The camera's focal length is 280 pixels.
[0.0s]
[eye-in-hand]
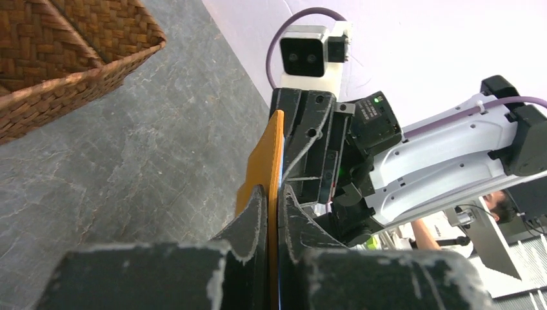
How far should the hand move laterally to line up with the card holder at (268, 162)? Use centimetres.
Left: 0.3 centimeters

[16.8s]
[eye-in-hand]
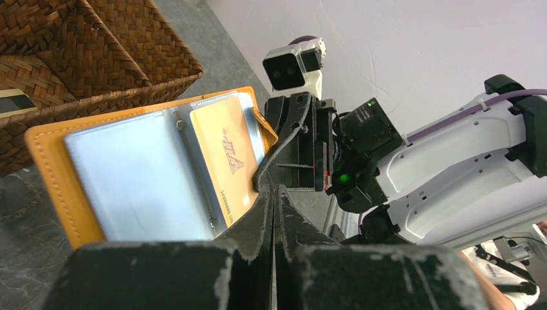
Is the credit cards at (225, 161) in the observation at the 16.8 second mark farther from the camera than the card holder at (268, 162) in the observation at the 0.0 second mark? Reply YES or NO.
YES

